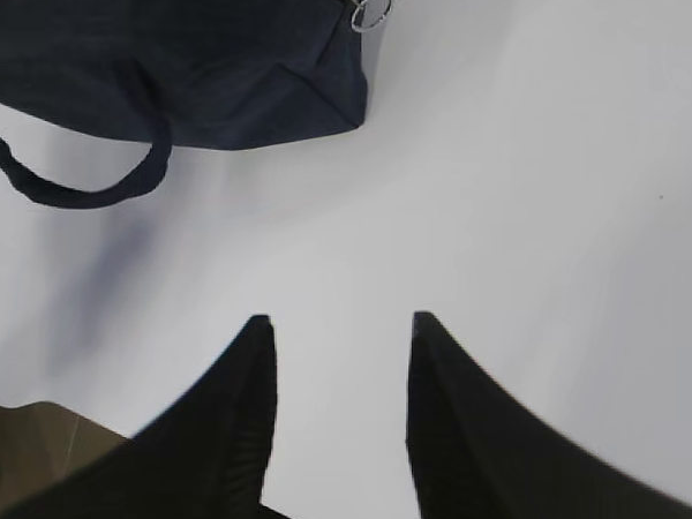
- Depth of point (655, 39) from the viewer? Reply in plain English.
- From the look of it, point (655, 39) is 34.1 cm from the camera.
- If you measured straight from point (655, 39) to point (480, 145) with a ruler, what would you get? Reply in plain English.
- distance from point (655, 39) to point (480, 145) is roughly 11.9 cm
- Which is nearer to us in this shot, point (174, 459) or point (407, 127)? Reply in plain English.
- Between point (174, 459) and point (407, 127), the one that comes first in depth is point (174, 459).
